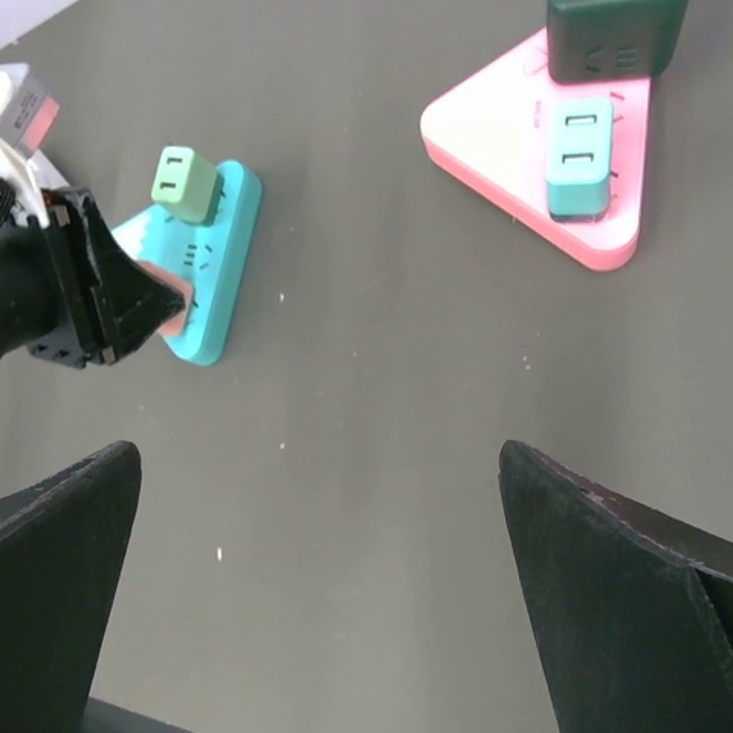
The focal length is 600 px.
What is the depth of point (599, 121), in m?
0.255
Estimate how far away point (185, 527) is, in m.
0.438
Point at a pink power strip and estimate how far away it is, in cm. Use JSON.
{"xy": [484, 130], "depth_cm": 32.0}
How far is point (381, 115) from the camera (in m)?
0.415
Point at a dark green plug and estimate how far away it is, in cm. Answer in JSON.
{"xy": [600, 38], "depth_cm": 27.3}
